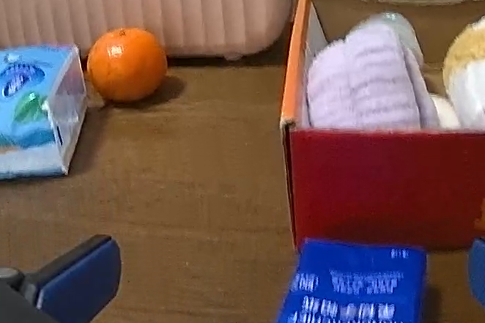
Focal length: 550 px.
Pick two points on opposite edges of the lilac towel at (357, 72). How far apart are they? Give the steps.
Real span ≈ 6.2 cm
Edge pixels: (306, 72), (422, 72)
Span in pixels = 422 - 306 = 116 px
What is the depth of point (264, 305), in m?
0.230
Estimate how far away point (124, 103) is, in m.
0.417
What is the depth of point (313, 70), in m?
0.277
